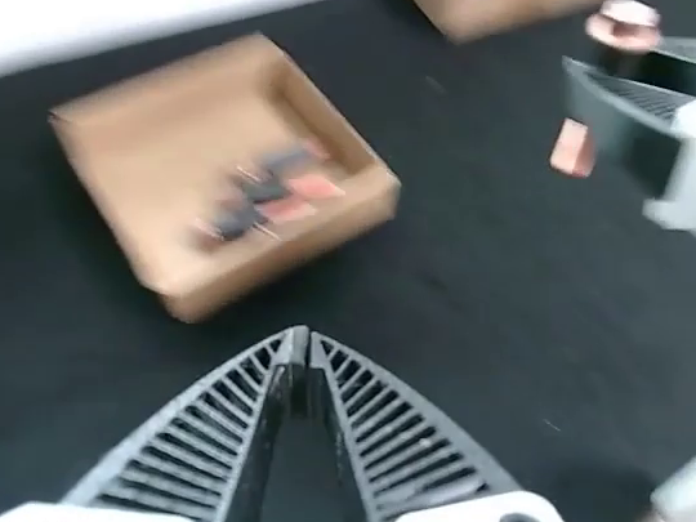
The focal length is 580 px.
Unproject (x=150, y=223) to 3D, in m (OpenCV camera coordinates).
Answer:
(-0.128, -0.024, 0.381)

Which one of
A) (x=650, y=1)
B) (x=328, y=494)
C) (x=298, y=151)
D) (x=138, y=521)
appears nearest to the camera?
(x=138, y=521)

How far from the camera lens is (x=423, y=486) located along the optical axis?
85 mm

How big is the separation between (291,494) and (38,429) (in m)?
0.147

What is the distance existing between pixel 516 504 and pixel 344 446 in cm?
2.8

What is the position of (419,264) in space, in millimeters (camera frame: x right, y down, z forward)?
(48, 3, 388)

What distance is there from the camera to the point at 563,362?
0.353 meters

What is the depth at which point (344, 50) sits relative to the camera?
1.612ft

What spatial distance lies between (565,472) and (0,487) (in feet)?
0.988

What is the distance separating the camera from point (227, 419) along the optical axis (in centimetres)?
9.9

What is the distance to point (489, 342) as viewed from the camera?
35.8 cm

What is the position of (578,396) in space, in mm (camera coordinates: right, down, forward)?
(134, 79, 342)

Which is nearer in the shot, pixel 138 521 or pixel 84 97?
pixel 138 521

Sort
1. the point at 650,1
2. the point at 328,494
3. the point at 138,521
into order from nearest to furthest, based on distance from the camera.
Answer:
the point at 138,521
the point at 328,494
the point at 650,1

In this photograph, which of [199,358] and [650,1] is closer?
[199,358]

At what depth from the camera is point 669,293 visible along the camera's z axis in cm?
38.0

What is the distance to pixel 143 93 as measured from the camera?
40.2 cm

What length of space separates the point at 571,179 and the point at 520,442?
0.203 metres

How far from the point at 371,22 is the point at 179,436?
0.480m

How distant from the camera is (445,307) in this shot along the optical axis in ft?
1.217

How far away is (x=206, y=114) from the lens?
42.7cm

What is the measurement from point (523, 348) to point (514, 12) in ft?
0.963

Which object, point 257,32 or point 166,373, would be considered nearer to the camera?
point 166,373
